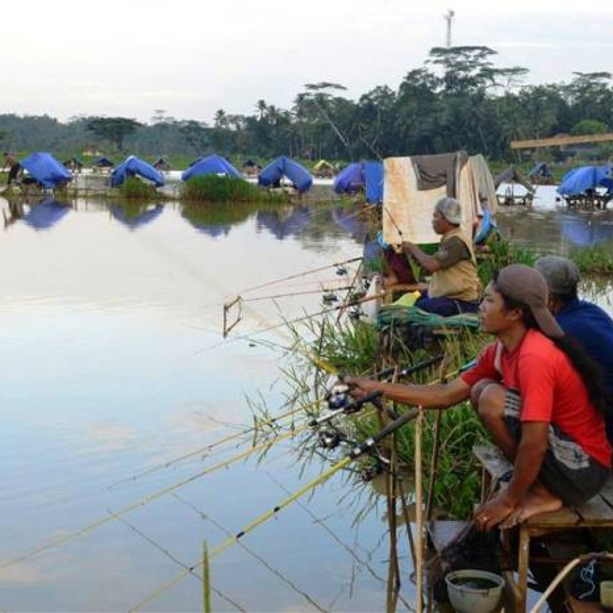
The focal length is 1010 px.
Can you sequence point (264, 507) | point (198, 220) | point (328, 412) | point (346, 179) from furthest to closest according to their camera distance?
point (346, 179)
point (198, 220)
point (328, 412)
point (264, 507)

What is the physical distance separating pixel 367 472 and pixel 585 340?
2050mm

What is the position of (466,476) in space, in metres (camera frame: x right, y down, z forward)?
(0.74, 0.79, 4.65)

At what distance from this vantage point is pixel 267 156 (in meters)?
76.3

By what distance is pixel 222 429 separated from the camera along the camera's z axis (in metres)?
6.04

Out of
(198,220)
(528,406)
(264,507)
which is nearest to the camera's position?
(528,406)

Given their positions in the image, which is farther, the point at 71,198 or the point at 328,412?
the point at 71,198

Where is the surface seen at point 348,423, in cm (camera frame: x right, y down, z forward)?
(25, 68, 585)

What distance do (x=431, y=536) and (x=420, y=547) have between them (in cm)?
93

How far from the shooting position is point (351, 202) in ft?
100

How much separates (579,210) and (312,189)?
39.9 feet

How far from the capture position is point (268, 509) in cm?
486

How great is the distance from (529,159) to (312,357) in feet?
163

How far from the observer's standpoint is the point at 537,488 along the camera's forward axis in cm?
328

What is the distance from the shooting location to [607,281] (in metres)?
13.0

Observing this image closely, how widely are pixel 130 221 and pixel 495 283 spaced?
21.4 meters

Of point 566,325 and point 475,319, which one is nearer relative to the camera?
point 566,325

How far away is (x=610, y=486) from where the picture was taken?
347cm

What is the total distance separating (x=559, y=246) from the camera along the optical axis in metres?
18.9

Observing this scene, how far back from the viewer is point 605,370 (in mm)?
3451

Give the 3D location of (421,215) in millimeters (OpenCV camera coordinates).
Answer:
(1071, -853, 9414)

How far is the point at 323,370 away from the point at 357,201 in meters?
21.2

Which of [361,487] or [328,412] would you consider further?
[328,412]
